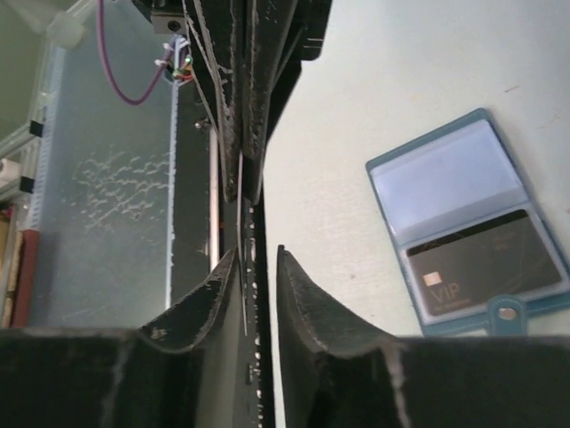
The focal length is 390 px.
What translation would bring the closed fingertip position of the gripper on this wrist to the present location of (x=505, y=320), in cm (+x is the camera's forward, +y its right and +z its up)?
(9.7, 14.8, -4.9)

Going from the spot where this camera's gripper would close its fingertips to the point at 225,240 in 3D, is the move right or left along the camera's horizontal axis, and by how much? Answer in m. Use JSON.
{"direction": "left", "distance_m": 0.055}

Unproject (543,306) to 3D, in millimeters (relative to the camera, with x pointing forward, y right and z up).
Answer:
(260, 169, -61)

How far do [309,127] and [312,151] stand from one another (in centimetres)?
2.8

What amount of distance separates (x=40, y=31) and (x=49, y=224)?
1.316 feet

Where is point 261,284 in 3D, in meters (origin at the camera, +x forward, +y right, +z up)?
(0.384, -0.024, -0.071)

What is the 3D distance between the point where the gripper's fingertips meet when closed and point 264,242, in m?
0.247

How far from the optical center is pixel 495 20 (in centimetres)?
33.0

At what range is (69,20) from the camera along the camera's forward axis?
2.469ft

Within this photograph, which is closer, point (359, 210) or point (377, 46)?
point (359, 210)

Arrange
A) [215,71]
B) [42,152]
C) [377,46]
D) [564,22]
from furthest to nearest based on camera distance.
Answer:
[42,152] > [377,46] > [564,22] > [215,71]

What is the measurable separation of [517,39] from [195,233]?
357mm

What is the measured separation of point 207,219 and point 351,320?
37.1 centimetres

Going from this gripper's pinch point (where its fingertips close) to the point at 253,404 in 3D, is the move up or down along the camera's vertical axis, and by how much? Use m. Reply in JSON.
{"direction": "down", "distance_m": 0.159}

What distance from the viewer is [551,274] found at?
0.259 m

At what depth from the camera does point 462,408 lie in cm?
3.1

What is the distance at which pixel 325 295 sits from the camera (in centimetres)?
10.0

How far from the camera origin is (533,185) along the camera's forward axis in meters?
0.286

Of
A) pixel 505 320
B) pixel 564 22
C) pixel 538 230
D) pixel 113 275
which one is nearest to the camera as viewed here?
pixel 505 320

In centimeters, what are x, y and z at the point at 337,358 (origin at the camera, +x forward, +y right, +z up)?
(4.2, 0.6, -1.6)

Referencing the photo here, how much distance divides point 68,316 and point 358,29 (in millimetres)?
534

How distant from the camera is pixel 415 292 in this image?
0.983ft

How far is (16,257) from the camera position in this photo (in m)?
0.581

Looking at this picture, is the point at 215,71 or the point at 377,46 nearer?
the point at 215,71

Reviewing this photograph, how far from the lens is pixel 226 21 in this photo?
0.121 metres

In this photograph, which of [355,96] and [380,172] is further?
[355,96]

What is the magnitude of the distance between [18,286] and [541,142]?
0.705m
